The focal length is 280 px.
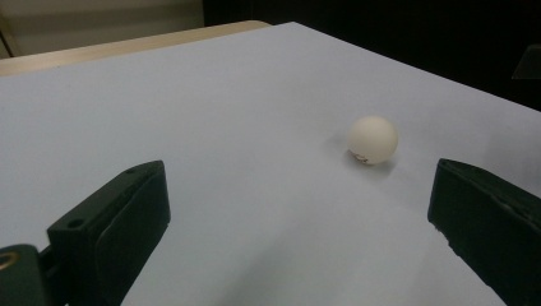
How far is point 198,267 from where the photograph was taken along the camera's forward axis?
0.501ft

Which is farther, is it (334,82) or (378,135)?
(334,82)

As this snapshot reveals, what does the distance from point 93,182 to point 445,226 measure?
0.665ft

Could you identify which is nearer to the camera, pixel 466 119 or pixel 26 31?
pixel 466 119

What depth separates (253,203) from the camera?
191 mm

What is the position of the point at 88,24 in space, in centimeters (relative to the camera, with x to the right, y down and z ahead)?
(-82.4, -58.2, 124.3)

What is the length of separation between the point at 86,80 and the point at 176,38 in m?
0.20

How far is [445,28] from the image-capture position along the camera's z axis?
0.70 m

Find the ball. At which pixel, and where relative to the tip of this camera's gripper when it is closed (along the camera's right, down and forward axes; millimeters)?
(373,138), offset (69, -19, 98)

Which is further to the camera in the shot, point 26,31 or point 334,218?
point 26,31

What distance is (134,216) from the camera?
0.07m

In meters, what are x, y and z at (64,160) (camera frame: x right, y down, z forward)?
(-0.151, 0.005, 0.200)

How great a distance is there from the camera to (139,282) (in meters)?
0.14

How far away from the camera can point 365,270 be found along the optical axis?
0.16 meters

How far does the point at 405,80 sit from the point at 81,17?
55.42 inches

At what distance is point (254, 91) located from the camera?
12.28 inches

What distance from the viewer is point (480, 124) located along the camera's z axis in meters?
0.32

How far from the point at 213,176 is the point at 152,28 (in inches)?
60.05
